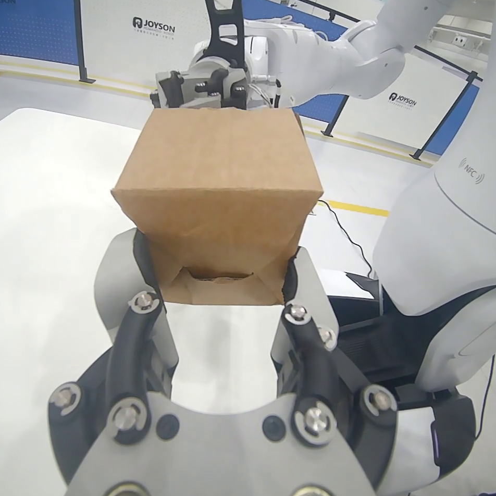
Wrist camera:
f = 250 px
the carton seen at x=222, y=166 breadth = 7.2 cm
